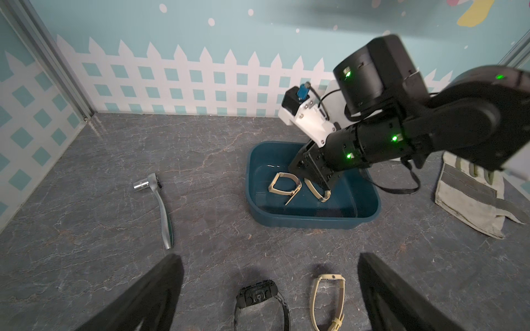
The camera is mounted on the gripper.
[request] I need the approach-axis distance from the fingertips to the dark teal storage box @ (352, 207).
[reply] around 24.5 cm
[request] Which way is the tan watch @ (330, 277), left or right of the gripper jaws?
[reply] right
[request] how much sideways and how much vertical for the gripper to target the black watch @ (252, 294)
[reply] left: 1.9 cm and down: 16.4 cm
[request] Robot, how far up or down in your own frame do you need to shift to line up with the tan watch @ (330, 277)?
[reply] down: 18.3 cm
[request] need to line the fingers up with the dark teal storage box, which way, left or right?
[reply] right
[request] Still short of the tan watch @ (330, 277) after the jaws advance 23 cm straight ahead? (Y/N)
[reply] N
[request] Would a 4 cm advance of the TCP along its approach vector fall short of the black watch @ (252, 294)? (Y/N)
[reply] Y
